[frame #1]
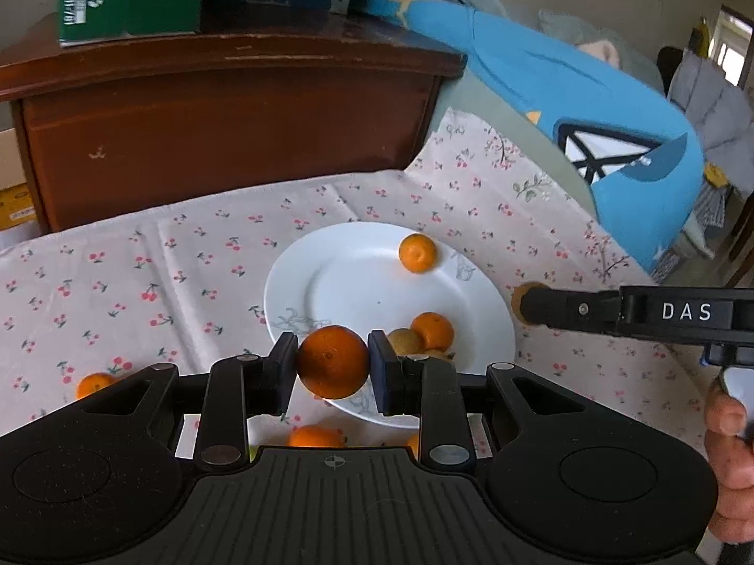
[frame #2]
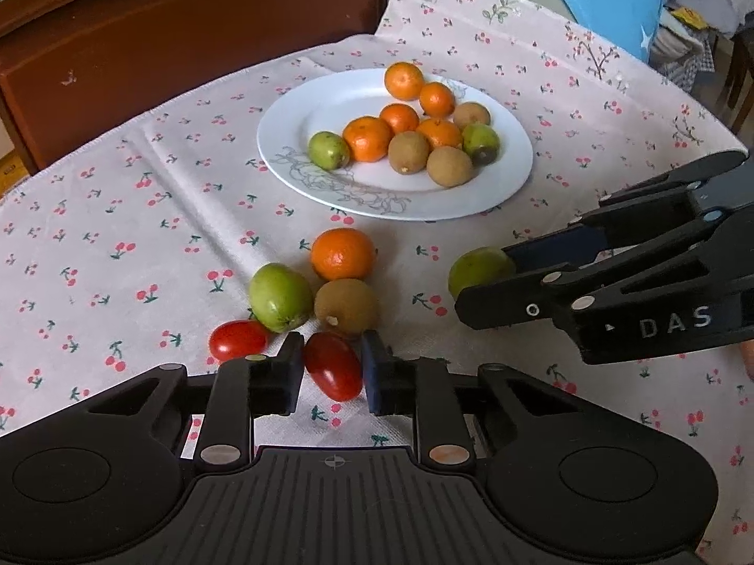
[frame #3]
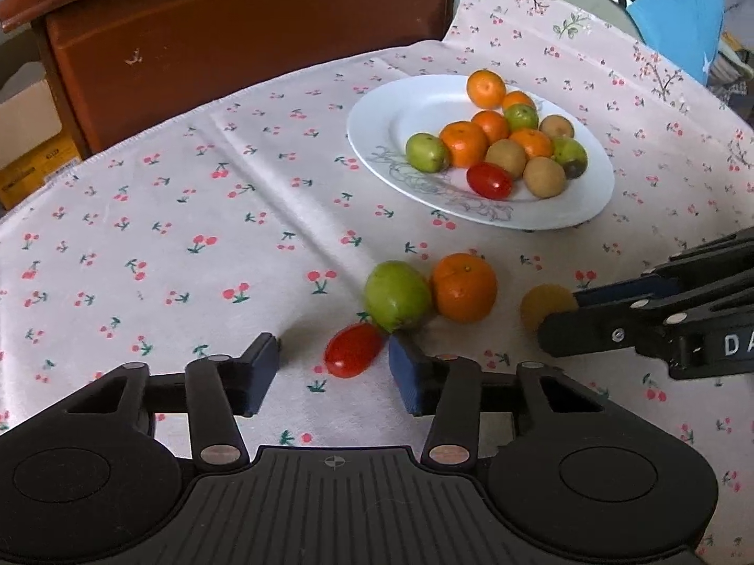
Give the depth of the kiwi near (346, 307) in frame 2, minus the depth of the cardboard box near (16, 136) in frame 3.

-148 millimeters.

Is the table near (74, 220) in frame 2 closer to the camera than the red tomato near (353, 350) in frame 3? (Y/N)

N.

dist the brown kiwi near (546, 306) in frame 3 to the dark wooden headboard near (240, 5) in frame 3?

325 millimeters.

